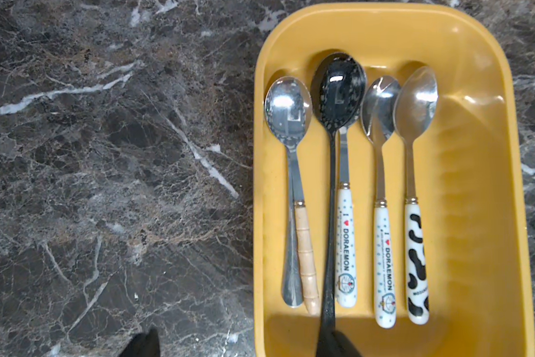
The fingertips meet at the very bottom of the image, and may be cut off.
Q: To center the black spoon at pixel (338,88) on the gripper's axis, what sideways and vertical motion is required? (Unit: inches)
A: Right by 3.1 in and up by 0.9 in
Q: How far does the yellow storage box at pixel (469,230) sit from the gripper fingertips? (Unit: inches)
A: Approx. 8.6 in
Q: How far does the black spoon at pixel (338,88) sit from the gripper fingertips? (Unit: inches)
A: Approx. 7.9 in
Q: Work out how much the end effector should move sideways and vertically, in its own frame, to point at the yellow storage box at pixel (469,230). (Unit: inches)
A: Right by 6.7 in and down by 2.3 in
